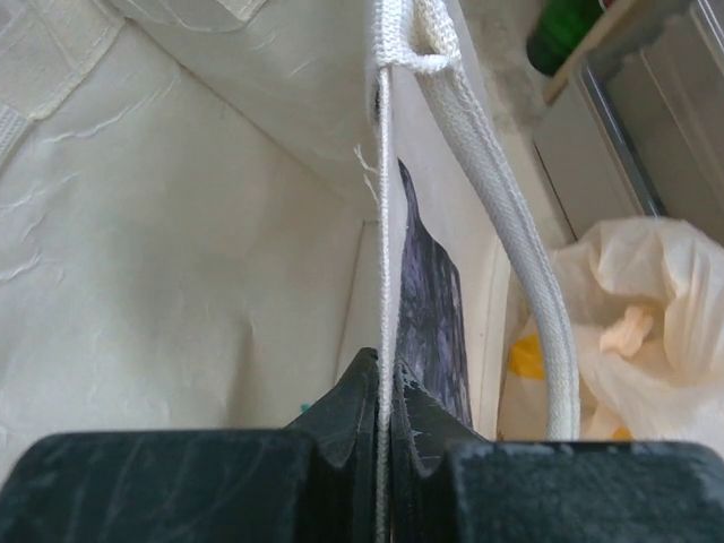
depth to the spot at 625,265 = 34.9cm
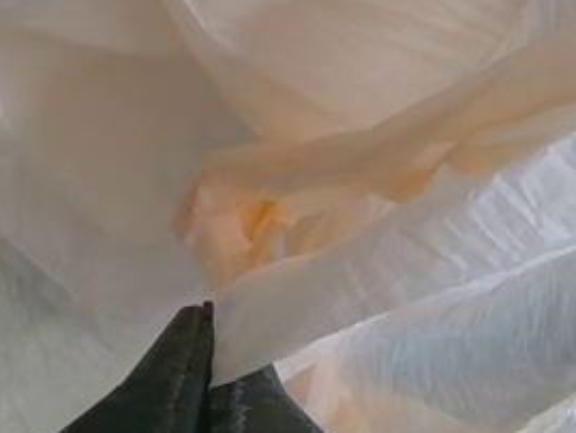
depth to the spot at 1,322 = 28.5cm
